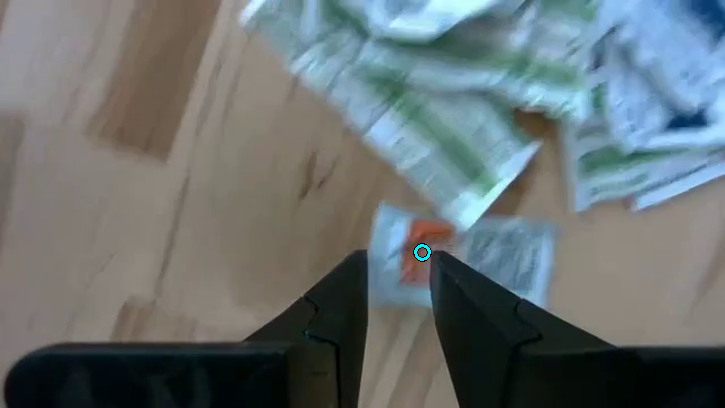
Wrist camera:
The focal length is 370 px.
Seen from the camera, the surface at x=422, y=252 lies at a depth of 0.116 m.
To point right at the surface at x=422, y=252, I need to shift 0.008 m right and 0.002 m up.
